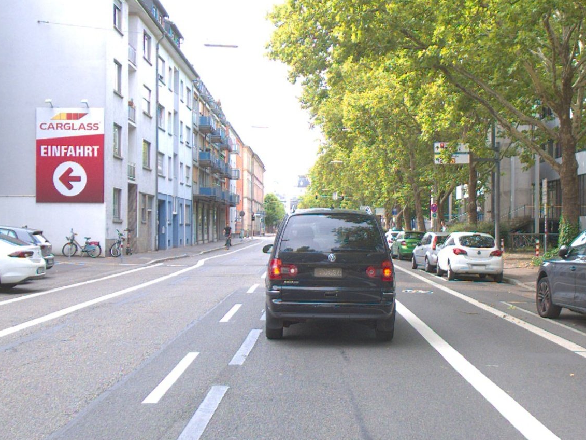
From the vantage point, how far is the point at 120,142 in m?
41.0

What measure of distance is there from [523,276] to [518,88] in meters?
9.05

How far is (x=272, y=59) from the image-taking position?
106ft

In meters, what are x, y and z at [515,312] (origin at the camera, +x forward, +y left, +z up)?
(15.74, -4.23, -1.67)

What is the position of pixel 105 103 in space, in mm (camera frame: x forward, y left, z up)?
(37829, 8353, 4936)

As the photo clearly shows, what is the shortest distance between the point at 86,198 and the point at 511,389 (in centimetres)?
3191

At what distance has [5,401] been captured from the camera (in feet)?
24.6

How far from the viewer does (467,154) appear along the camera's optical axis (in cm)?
4207

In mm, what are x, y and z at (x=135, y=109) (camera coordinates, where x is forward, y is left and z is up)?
(44533, 8267, 5539)

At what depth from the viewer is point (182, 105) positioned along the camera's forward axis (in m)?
59.9

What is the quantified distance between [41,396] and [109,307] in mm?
8529

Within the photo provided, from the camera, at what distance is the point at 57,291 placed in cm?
2051

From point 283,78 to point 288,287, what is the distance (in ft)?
66.9

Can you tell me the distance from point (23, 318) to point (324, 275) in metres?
6.39

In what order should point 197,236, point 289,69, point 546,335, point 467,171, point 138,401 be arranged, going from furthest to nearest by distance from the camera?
point 197,236 > point 467,171 > point 289,69 > point 546,335 > point 138,401

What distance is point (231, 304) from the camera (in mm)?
16039

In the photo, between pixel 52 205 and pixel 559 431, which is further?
pixel 52 205

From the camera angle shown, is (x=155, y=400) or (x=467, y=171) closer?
(x=155, y=400)

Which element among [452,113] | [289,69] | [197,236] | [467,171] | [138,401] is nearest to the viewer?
[138,401]

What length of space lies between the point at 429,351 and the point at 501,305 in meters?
7.04

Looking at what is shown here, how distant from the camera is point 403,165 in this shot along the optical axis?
70.5 metres

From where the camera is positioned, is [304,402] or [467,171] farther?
[467,171]

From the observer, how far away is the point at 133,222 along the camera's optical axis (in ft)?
146
